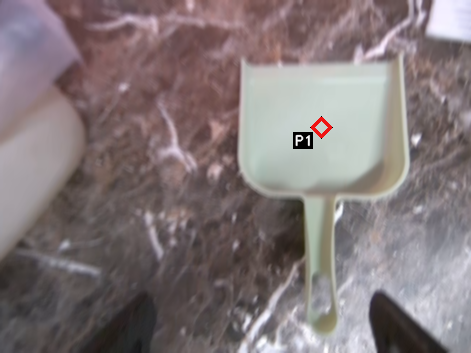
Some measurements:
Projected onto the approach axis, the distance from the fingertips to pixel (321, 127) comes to 0.131 m.
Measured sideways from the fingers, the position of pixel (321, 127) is 0.054 m to the right.
